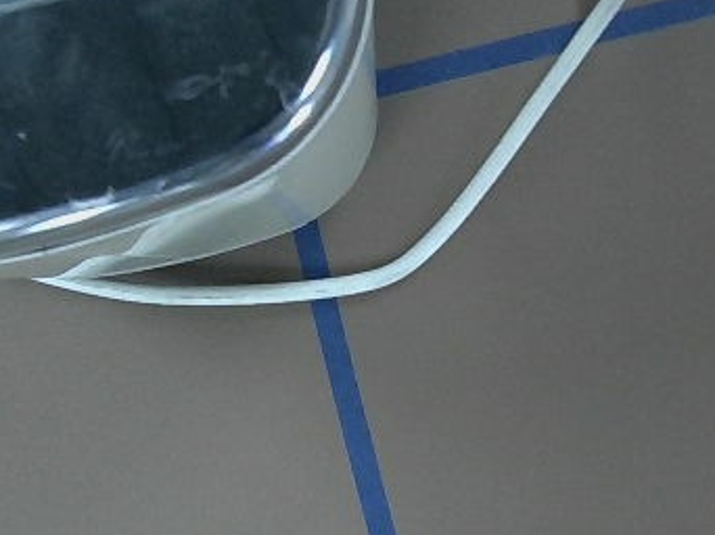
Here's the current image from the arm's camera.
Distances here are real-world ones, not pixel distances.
The vector from the point at [578, 310] to the point at [268, 256] has a length of 12 cm.
The vector from the point at [707, 379] to the point at [383, 197] has a length of 14 cm.
The vector from the point at [387, 30] to the point at [51, 521] has a length of 23 cm.
